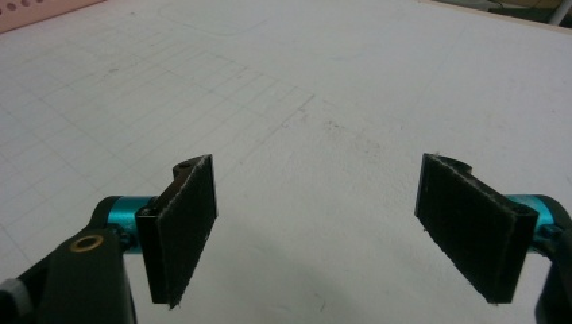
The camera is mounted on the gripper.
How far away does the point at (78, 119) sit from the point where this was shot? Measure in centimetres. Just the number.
23.5
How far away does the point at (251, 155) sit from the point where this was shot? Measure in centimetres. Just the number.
20.4
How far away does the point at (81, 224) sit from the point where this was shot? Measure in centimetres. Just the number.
17.0
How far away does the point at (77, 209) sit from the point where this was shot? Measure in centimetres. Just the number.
17.6
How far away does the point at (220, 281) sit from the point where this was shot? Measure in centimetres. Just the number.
14.7
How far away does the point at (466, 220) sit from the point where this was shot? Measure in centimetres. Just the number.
7.7
